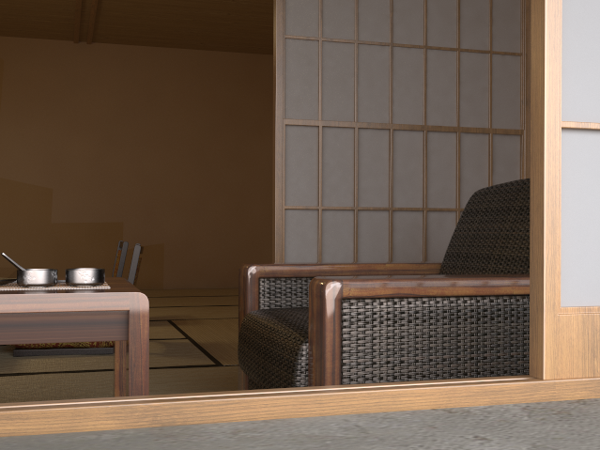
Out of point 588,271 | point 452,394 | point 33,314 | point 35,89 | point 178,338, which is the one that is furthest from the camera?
point 35,89

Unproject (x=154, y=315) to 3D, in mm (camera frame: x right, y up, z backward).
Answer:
(-1054, -654, -6066)

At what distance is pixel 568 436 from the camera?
1.03 m

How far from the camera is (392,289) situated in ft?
5.63

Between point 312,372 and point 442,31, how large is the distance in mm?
2543

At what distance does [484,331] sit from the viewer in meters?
1.77

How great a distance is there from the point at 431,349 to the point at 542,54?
2.35 ft

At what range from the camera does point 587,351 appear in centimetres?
127

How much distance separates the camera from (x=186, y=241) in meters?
8.71

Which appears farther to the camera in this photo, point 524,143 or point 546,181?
point 524,143

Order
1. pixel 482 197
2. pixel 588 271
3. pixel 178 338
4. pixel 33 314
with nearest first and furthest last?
pixel 33 314 → pixel 482 197 → pixel 588 271 → pixel 178 338

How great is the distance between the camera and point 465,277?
1773 millimetres

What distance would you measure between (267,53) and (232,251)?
2.14 m

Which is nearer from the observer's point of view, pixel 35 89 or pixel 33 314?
pixel 33 314

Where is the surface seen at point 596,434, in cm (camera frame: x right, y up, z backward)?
(37, -26, -103)

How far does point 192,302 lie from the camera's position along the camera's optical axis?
709 centimetres

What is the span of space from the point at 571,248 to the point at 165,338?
8.00 feet

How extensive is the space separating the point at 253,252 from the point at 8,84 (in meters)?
2.96

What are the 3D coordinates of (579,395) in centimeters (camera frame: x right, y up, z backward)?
(43, -26, -126)

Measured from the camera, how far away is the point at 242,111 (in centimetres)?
887

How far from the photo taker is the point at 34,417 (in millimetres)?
1044

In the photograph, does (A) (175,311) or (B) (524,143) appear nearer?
(B) (524,143)

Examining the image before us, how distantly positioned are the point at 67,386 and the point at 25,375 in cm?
35
